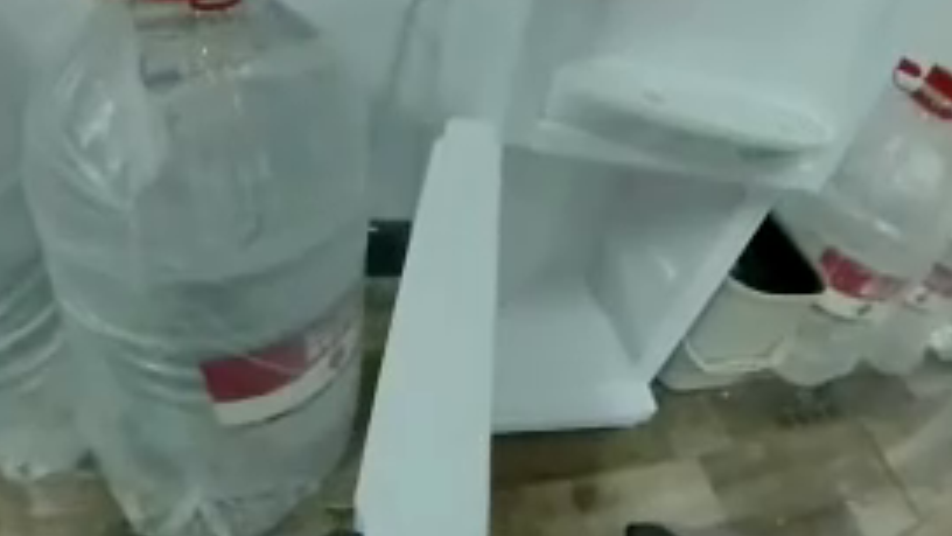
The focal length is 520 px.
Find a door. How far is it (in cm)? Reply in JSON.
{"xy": [432, 408], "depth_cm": 15.8}
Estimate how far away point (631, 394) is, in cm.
64.1
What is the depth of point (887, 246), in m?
0.614
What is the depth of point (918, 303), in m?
0.787
